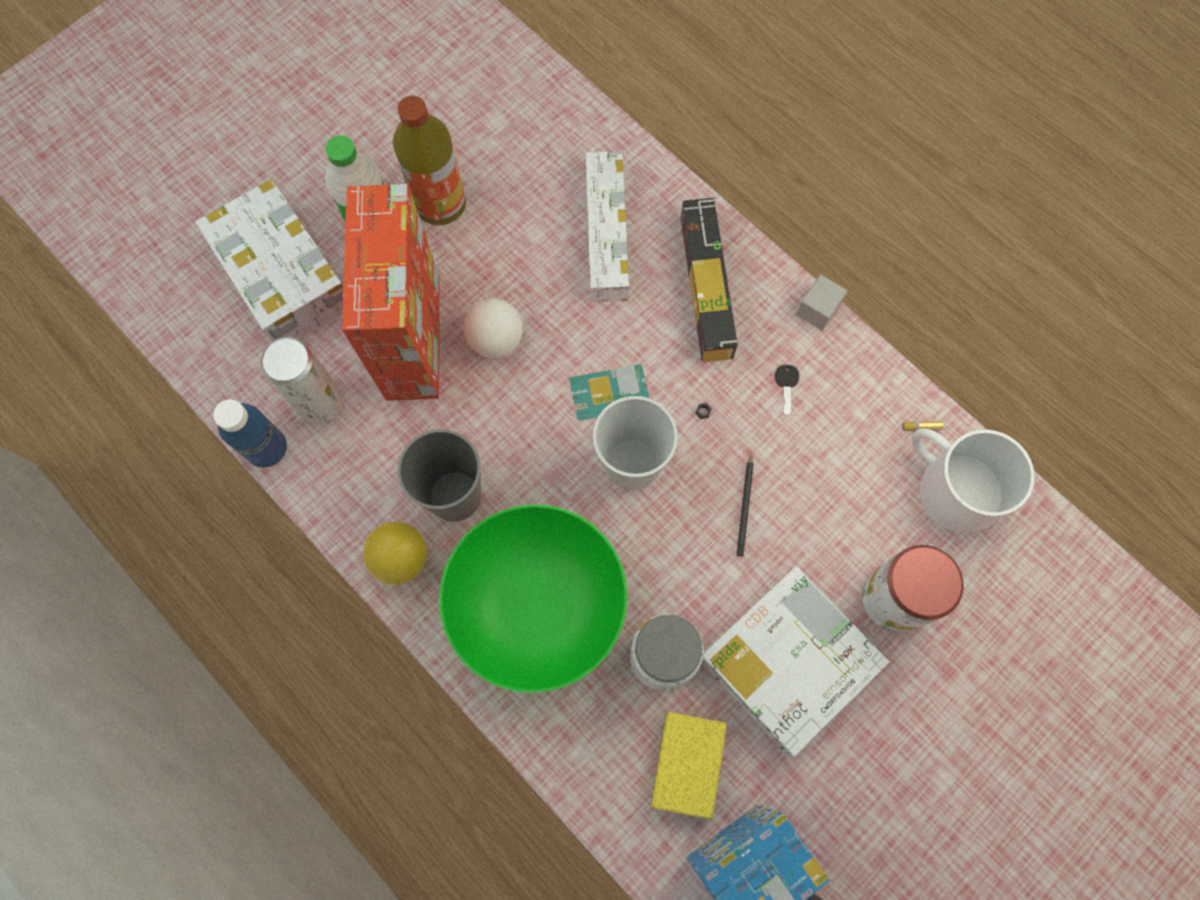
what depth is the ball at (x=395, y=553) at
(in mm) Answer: 1032 mm, roughly.
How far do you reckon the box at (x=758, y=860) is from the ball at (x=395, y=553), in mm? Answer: roughly 457 mm
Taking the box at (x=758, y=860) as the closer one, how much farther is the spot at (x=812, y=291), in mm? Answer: Approximately 288 mm.
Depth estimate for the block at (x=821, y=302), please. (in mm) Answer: Approximately 1139 mm.
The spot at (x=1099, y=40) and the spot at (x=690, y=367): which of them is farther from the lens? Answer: The spot at (x=1099, y=40) sits farther back.
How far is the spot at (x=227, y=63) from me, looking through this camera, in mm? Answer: Maybe 1285 mm.
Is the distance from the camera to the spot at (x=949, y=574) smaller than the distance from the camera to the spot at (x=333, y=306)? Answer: Yes.
